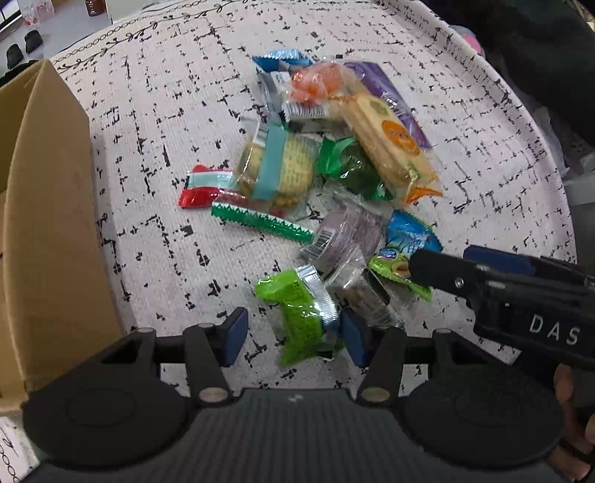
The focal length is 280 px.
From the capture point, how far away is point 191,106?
203 mm

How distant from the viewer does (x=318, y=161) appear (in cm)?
18.3

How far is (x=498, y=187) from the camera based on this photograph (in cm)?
22.7

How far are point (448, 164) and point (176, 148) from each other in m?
0.24

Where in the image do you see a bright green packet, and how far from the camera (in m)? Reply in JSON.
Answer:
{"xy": [301, 312], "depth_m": 0.141}

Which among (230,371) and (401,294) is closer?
(230,371)

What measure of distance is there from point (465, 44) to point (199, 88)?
13.07 inches

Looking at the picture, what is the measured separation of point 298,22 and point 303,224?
0.26 meters

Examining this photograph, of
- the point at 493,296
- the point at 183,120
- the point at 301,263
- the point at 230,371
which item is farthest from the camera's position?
the point at 183,120

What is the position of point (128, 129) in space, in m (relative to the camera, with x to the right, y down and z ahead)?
(-0.141, -0.101, 0.189)

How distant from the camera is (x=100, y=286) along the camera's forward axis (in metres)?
0.13

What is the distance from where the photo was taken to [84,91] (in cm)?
19.3

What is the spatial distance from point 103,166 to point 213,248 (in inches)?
4.87

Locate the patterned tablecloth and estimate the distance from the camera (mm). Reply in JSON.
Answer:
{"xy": [156, 238], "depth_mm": 170}

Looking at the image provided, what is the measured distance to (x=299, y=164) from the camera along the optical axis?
171 millimetres

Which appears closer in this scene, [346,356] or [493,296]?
[493,296]

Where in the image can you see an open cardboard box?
[48, 208]

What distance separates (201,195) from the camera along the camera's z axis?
17.5 centimetres

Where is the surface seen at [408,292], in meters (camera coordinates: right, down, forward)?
(0.081, 0.032, 0.185)

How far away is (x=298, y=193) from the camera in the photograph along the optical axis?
0.17 metres
